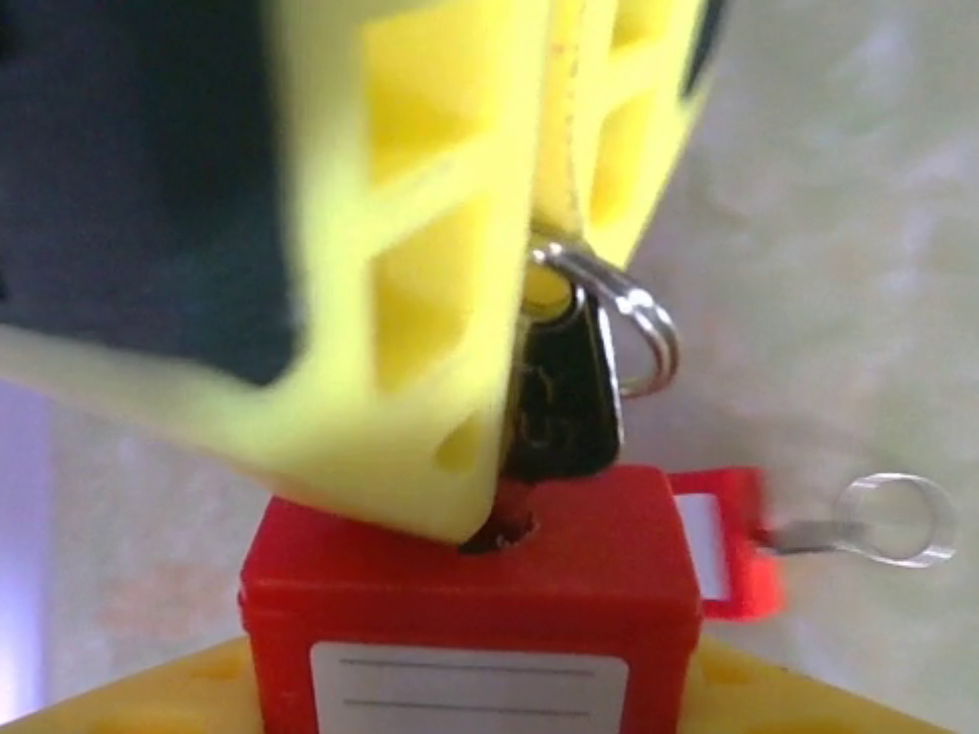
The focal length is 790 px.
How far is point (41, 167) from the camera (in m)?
0.03
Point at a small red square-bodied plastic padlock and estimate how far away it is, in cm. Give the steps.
Pixel: (484, 702)
Endpoints: (255, 662), (687, 662)
Apparent size = 687 − 255 = 432 px
True size ≈ 3.7 cm
Depth = focal length × true size / apparent size = 790 × 3.7 / 432 = 6.8 cm
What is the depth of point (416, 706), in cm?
6.8
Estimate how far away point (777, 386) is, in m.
0.21
